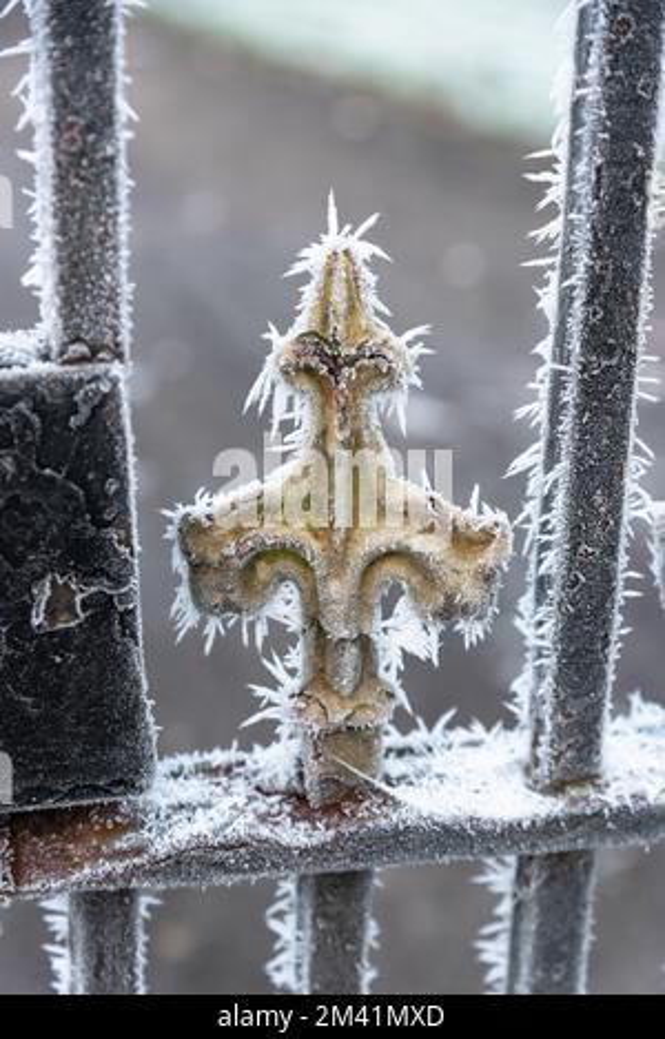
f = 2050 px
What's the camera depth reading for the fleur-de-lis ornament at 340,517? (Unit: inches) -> 18.2
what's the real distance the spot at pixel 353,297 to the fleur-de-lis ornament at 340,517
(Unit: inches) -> 2.0
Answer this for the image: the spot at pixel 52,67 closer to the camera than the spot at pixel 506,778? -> Yes
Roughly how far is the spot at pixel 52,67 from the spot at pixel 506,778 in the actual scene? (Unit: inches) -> 8.1
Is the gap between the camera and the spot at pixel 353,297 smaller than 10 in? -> No
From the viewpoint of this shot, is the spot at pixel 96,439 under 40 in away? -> Yes
